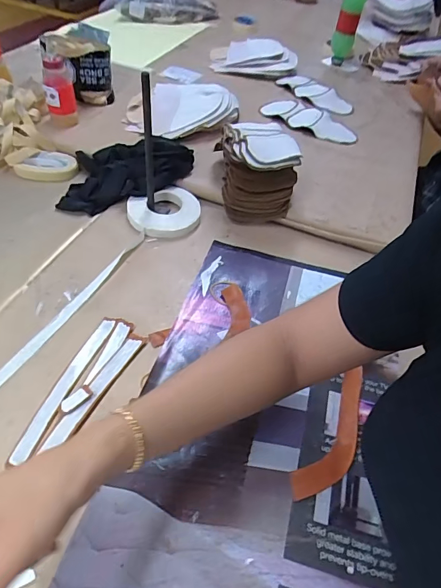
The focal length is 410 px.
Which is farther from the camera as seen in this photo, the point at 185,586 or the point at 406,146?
the point at 406,146

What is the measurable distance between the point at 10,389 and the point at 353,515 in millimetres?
383

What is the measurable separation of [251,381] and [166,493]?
0.482 feet

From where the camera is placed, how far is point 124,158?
0.692 meters

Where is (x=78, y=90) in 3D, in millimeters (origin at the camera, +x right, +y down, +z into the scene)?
(-277, -397, 800)

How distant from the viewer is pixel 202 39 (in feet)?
3.847

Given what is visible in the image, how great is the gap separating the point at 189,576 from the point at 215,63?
1.101 metres

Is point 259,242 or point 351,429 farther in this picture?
point 259,242

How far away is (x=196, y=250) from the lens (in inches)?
24.71

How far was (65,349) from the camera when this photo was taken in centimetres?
49.0

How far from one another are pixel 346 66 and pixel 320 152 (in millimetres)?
519

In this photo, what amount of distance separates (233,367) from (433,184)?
2.708ft

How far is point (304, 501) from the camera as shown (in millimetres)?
401

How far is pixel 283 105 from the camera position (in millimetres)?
912

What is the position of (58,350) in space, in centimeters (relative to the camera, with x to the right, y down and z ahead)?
(-19.3, 6.8, 48.8)

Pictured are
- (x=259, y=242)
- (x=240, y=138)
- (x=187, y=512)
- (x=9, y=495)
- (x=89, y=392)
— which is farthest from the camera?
(x=259, y=242)

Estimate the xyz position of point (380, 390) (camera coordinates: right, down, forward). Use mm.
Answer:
(191, 116, 490)

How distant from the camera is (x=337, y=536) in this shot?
384 mm

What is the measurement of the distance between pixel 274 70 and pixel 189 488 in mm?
989

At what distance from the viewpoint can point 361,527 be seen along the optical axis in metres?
0.392

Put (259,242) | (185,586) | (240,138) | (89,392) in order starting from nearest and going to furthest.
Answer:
(185,586)
(89,392)
(240,138)
(259,242)

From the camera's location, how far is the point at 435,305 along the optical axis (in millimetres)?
267

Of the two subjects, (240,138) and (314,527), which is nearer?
(314,527)
